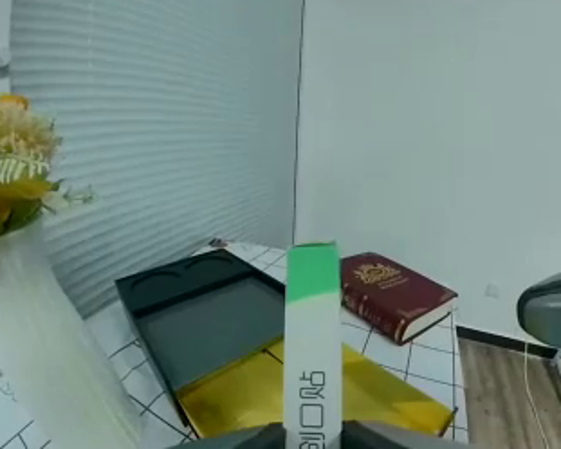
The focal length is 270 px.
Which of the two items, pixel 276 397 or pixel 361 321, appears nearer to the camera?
pixel 276 397

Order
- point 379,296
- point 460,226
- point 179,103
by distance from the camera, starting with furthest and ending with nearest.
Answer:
point 460,226
point 179,103
point 379,296

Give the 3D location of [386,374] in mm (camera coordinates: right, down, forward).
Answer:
(118, 163, 255)

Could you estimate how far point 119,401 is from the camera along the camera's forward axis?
8.14 inches

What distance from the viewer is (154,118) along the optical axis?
57.9 centimetres

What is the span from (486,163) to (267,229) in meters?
1.052

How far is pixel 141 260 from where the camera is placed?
1.917 ft

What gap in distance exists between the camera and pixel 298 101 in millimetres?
1247

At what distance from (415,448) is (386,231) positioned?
1.363 m

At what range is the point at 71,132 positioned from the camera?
0.420 metres

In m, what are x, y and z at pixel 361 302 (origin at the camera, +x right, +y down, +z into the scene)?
(0.134, 0.125, 0.420)

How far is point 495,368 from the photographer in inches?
44.99

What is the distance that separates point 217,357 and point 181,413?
0.072 m

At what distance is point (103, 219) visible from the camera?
1.625 feet

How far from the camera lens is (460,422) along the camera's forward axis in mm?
219

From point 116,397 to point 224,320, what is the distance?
0.159 meters

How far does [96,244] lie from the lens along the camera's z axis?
0.481 meters

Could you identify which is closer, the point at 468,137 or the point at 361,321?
the point at 361,321

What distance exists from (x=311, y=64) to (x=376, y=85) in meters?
0.302

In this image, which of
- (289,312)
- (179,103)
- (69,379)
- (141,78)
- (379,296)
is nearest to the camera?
(289,312)

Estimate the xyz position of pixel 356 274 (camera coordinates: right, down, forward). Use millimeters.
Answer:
(140, 91, 485)

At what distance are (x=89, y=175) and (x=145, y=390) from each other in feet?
1.274

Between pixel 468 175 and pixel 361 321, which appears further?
pixel 468 175
